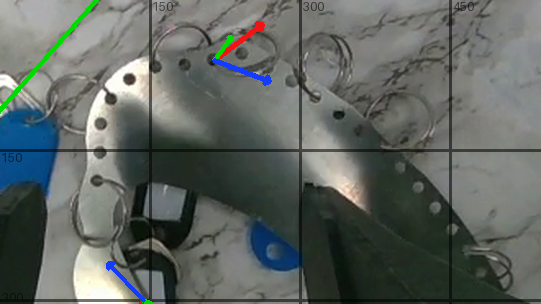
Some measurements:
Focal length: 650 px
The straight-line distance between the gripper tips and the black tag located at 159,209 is eight centimetres.
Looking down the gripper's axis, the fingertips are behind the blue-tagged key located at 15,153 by five centimetres.
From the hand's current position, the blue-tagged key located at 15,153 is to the left.
